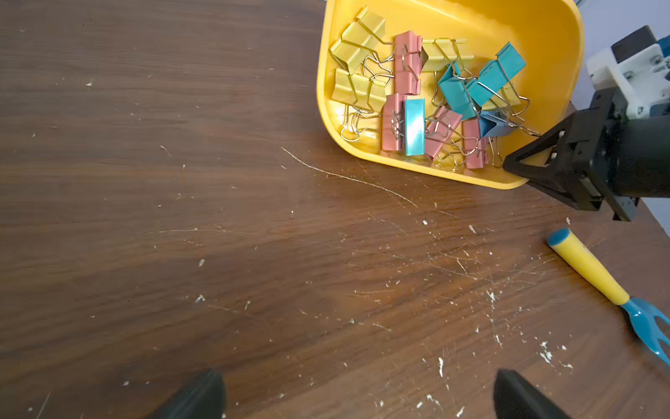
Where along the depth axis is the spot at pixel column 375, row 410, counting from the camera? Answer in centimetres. Maybe 19.0 cm.
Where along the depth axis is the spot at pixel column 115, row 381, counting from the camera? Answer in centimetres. Maybe 16.5 cm.
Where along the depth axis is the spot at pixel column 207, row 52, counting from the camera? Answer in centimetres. Maybe 29.6 cm.
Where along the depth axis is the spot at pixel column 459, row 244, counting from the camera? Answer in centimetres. Maybe 27.8 cm.
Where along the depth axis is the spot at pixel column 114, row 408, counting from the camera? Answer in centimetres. Maybe 16.0 cm.
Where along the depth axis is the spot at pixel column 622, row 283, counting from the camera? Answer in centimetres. Maybe 32.4 cm.
